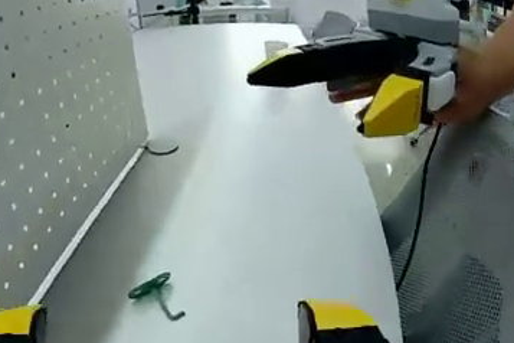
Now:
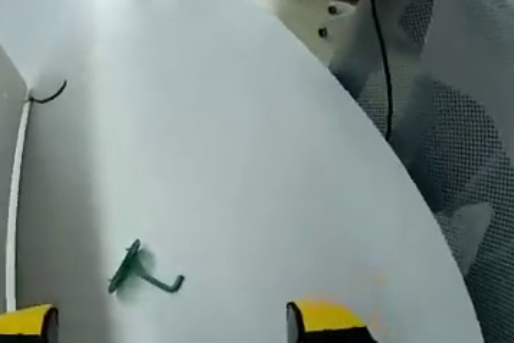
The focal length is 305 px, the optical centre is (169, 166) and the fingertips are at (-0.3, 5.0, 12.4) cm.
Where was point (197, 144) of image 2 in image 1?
[248, 231]
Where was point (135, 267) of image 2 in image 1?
[155, 291]
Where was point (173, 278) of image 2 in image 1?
[177, 311]
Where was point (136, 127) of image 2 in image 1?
[212, 202]
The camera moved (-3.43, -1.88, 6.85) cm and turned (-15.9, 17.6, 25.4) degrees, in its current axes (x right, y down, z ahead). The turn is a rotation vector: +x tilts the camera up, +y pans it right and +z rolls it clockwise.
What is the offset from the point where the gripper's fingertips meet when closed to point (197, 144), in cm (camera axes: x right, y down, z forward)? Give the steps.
Same point in image 1: (248, 231)
Lens distortion: too large to triangulate
Depth ≈ 26.9 cm
Right of the camera = (x - centre x) · depth / focal length = (197 - 169) · 26.9 / 305 = 2.5 cm
Down from the camera = (y - centre y) · depth / focal length = (144 - 166) · 26.9 / 305 = -1.9 cm
Offset = (right, down, depth) - fingertips = (2.5, -1.9, 26.9) - (-0.3, 5.0, 12.4) = (2.8, -6.9, 14.5) cm
Would the fingertips close on that exact spot? no
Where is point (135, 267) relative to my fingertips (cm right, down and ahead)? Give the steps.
Same point in image 1: (155, 291)
Lens distortion: too large to triangulate
Depth ≈ 21.4 cm
Right of the camera ≈ -2.5 cm
Down from the camera ≈ 7.4 cm
Offset = (right, down, depth) - fingertips = (-2.5, 7.4, 21.4) - (-0.3, 5.0, 12.4) = (-2.2, 2.4, 9.0) cm
Would the fingertips close on that exact spot? no
